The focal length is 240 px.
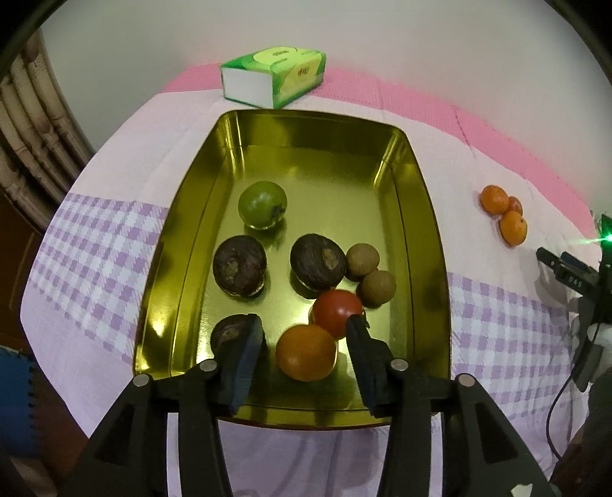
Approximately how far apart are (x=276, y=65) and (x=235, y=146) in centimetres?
12.5

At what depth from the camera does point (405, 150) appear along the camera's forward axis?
18.2 centimetres

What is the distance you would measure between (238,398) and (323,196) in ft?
0.562

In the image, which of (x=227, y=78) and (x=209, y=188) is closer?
(x=209, y=188)

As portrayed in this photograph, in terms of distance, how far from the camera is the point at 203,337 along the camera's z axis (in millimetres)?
146

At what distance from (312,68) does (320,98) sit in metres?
0.052

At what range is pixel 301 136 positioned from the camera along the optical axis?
0.686 ft

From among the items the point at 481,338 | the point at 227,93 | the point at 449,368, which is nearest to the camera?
the point at 449,368

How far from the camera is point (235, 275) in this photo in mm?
143

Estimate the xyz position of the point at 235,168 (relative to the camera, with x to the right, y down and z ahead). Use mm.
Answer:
(-66, -88, 207)

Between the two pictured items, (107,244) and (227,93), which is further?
(227,93)

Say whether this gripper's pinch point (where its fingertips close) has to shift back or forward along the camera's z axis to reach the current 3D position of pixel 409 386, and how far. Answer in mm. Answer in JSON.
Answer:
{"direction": "back", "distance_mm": 67}

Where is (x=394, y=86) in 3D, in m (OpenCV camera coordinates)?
(0.171, -0.329, 0.334)

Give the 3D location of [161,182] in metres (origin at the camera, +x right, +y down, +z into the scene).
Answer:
(-0.145, -0.079, 0.199)

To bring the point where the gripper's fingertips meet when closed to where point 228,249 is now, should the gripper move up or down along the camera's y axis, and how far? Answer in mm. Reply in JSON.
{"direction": "up", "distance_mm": 42}

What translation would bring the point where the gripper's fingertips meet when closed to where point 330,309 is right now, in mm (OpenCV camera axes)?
(15, -6, 7)

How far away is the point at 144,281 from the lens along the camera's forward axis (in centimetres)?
15.6

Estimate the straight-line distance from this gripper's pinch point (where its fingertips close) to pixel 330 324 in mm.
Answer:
16

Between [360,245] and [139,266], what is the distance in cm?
17.7

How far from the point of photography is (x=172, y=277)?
0.456 ft

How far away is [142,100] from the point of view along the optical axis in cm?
43.8

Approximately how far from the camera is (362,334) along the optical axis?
95 millimetres

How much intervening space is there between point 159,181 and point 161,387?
0.207m

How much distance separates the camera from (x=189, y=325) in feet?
0.484

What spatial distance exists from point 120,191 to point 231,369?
242mm

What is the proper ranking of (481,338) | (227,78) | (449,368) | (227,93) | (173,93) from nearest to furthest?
(449,368)
(481,338)
(227,78)
(227,93)
(173,93)

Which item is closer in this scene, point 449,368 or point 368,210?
point 449,368
